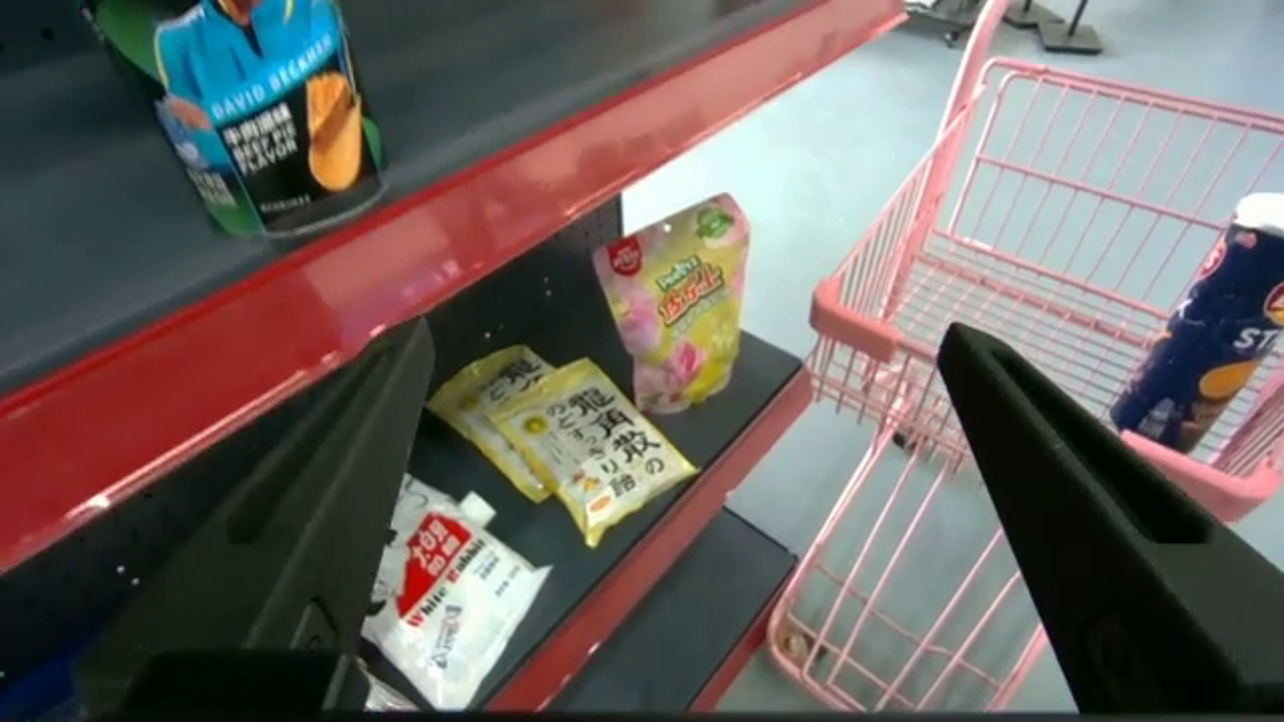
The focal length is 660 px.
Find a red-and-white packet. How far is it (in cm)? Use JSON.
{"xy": [456, 584], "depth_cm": 54.0}
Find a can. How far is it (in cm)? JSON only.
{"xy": [237, 63], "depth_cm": 19.1}
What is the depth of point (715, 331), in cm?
68.3
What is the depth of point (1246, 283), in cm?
46.9
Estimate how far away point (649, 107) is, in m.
0.32
